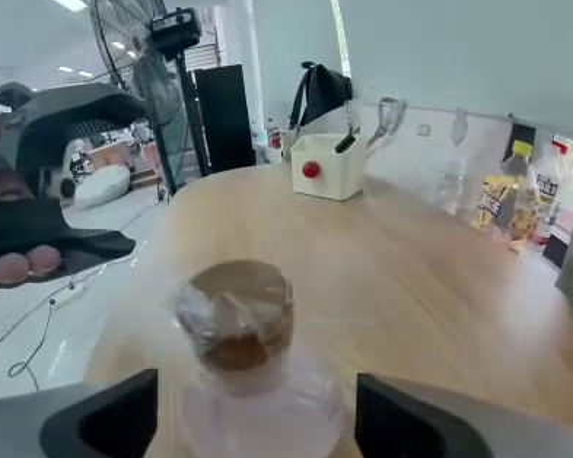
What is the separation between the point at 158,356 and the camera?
13.0cm

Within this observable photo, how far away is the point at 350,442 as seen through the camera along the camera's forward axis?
0.085 meters

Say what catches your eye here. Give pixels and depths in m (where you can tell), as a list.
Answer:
- table (448, 295): 0.184 m
- white box (328, 172): 0.402 m
- stopper (236, 305)

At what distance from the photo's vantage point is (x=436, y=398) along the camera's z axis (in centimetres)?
4.6

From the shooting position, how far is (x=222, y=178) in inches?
26.28

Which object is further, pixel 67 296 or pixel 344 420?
pixel 67 296

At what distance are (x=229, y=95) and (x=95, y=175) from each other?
282.7 cm

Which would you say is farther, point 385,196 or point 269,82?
point 269,82

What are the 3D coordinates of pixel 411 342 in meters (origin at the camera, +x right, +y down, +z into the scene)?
(0.097, 0.081, 0.143)

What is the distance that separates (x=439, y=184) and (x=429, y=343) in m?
0.409

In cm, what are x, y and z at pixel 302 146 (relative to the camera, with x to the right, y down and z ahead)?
(3.5, -17.3, 46.3)

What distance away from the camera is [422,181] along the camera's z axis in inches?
18.87

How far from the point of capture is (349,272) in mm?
220

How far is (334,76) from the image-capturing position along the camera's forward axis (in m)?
0.989

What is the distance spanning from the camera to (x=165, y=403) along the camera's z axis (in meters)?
0.100

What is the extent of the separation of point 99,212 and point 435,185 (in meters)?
3.405

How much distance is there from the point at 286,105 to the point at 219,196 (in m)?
1.745

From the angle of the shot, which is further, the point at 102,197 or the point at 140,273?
the point at 102,197
